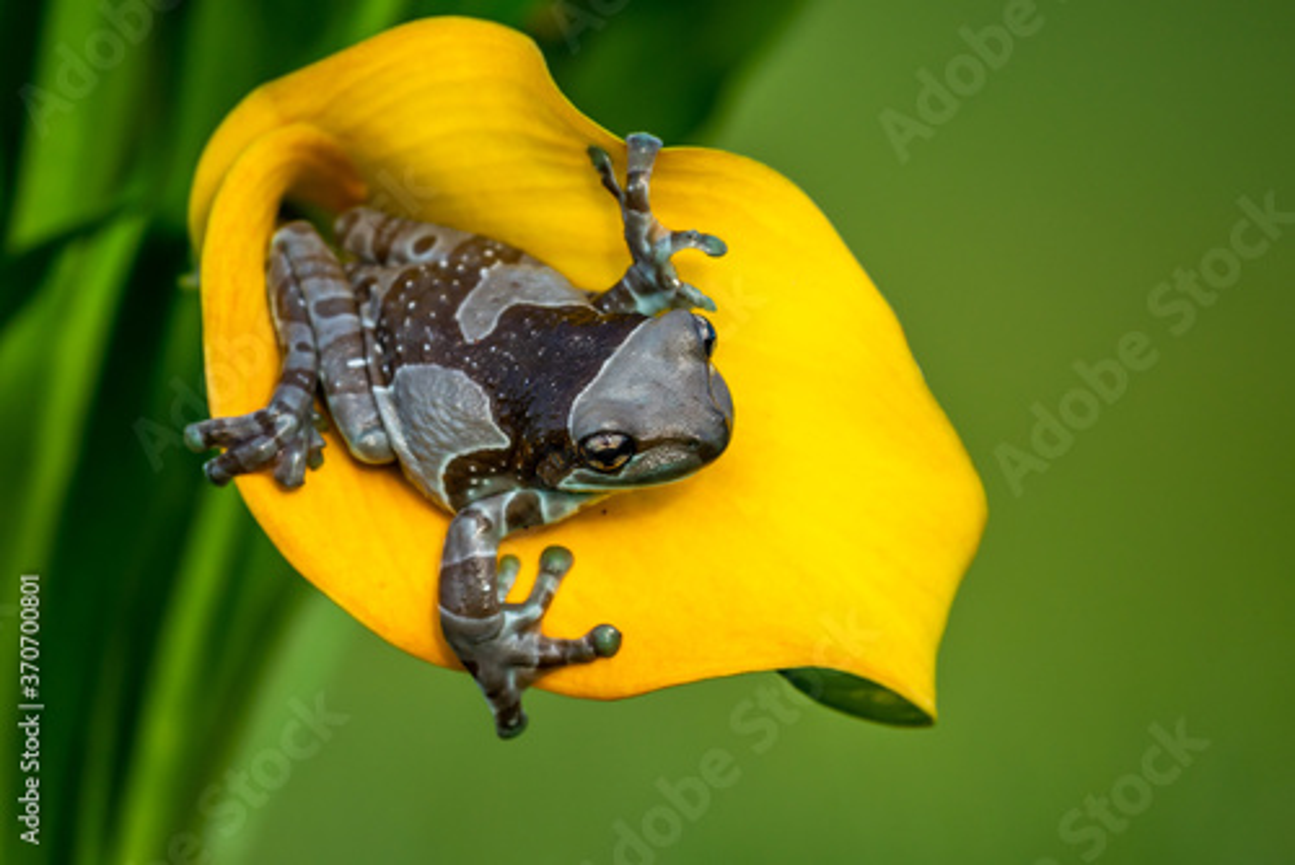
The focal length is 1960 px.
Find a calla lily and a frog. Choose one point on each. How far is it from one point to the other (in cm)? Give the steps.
Calla lily: pixel (788, 353), depth ≈ 17.6 cm
Frog: pixel (490, 397), depth ≈ 19.6 cm
Offset in the image plane ≈ 2.9 cm
Depth offset = 19.6 - 17.6 = 2.0 cm
Distance = √(offset in the image plane² + depth offset²) = √(2.9² + 2.0²) = 3.5 cm
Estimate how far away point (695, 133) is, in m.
0.174
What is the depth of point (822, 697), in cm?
17.0
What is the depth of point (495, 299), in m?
0.198
